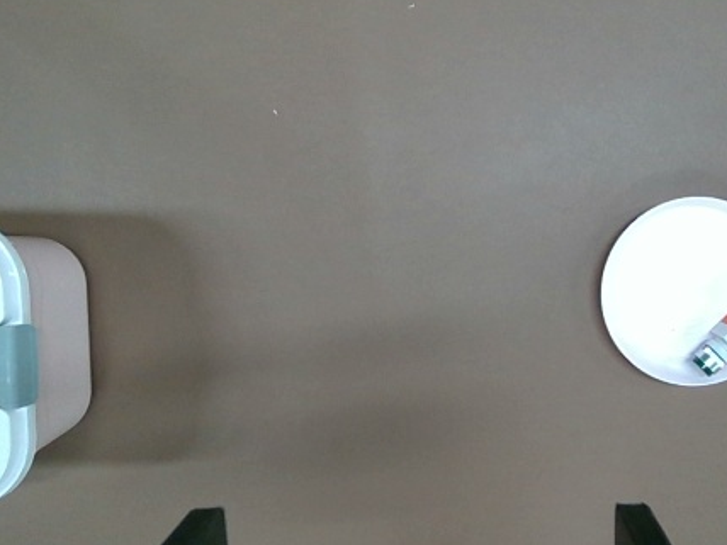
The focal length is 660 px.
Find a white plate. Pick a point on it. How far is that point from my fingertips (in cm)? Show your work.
Where the fingertips would meet: at (421, 518), depth ≈ 16.4 cm
White plate: at (695, 260), depth ≈ 64.5 cm
Forward = object depth - fingertip depth = 64.5 - 16.4 = 48.1 cm
Right of the fingertips ≈ 23.8 cm
Down from the fingertips ≈ -7.8 cm
Total distance = √(forward² + right² + down²) = √(48.1² + 23.8² + (-7.8)²) = 54.2 cm
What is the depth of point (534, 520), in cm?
67.4
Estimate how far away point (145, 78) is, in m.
0.642
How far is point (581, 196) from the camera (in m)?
0.646
